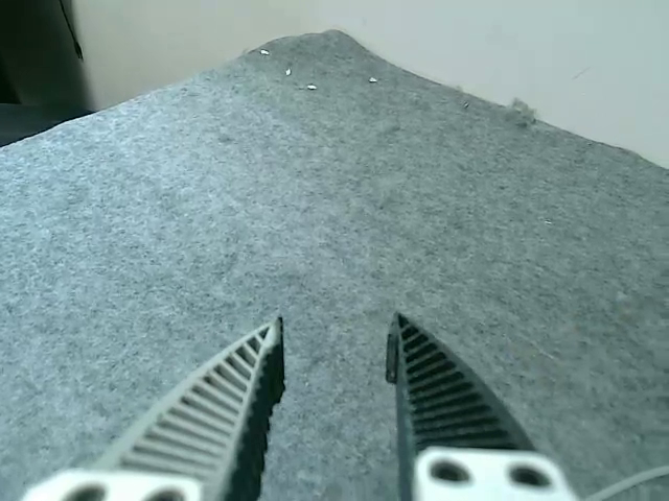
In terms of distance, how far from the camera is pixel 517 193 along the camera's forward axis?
1.079 ft

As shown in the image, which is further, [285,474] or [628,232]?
[628,232]

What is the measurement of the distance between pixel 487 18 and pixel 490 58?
0.03 m

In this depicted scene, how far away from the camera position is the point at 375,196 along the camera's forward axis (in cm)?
32.2

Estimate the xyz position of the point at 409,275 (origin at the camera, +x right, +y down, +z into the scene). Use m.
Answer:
(0.046, 0.012, 0.279)

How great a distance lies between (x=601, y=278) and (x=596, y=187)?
0.09 metres

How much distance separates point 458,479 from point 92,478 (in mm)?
57

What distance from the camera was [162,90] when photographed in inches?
15.53

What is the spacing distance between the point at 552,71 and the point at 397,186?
0.17m

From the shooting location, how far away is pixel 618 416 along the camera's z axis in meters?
0.23

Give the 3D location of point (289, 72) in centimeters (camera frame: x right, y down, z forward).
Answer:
(-3.8, -16.2, 42.2)

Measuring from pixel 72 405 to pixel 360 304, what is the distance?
0.492 ft

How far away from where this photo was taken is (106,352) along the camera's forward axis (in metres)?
0.24

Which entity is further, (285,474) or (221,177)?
(221,177)

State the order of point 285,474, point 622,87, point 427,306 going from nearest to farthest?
point 285,474
point 427,306
point 622,87

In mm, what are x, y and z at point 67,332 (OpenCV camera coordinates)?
(-138, 41, 246)

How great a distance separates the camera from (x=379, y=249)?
291mm

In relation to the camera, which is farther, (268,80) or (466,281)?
(268,80)

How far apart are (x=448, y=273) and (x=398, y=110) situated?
0.559 ft

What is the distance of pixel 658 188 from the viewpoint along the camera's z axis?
339 millimetres

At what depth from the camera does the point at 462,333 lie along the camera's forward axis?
10.05 inches

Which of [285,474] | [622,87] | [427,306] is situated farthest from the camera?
[622,87]

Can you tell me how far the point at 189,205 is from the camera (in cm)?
31.0
